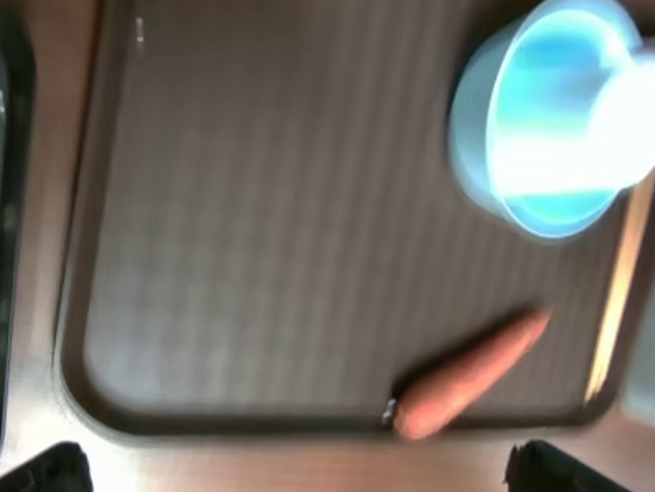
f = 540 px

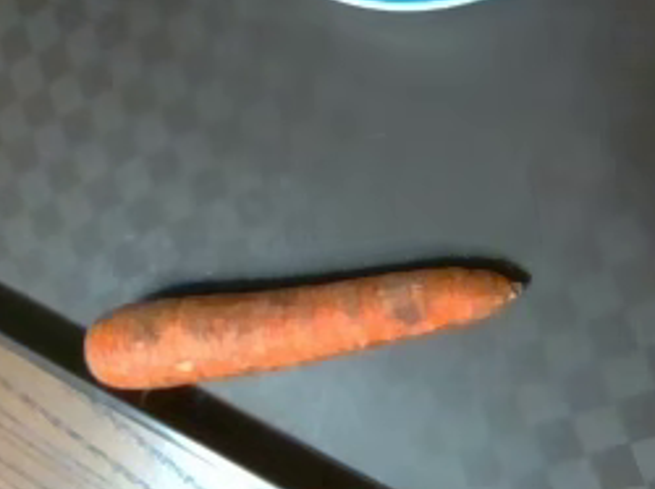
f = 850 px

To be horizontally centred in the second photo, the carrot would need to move right.
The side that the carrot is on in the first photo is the right.
